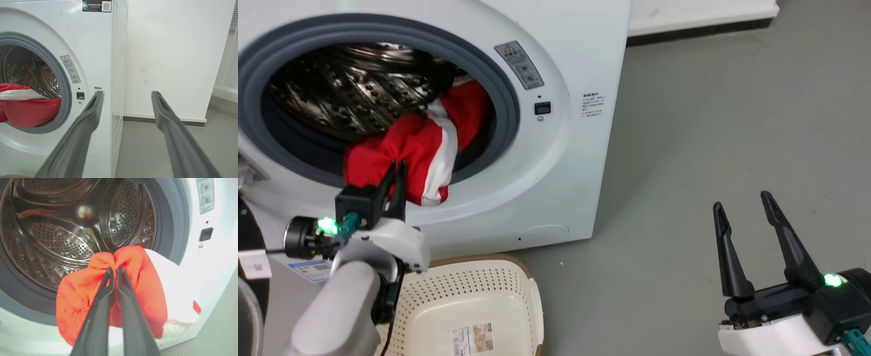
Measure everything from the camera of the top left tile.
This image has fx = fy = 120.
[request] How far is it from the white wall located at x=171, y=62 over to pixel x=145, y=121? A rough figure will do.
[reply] 54 cm
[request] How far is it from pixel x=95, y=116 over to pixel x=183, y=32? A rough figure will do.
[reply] 93 cm
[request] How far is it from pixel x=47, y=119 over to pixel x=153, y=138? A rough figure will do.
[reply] 73 cm
